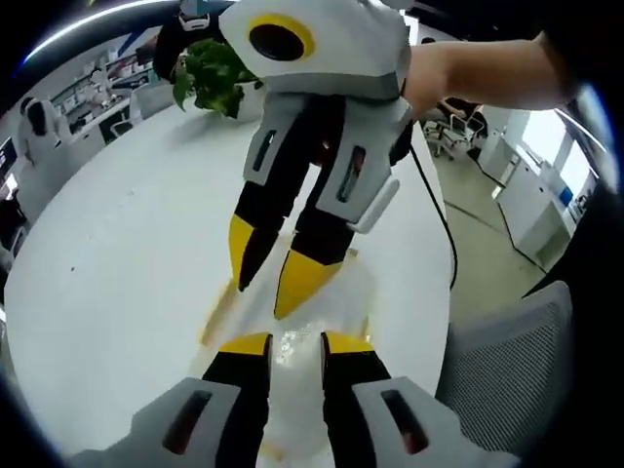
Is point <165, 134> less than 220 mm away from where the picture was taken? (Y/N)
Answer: N.
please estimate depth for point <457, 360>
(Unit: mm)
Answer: 175 mm.
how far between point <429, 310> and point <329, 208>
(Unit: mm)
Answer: 223 mm.
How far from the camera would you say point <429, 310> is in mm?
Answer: 219 mm.
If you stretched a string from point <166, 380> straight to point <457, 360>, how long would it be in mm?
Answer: 348 mm.
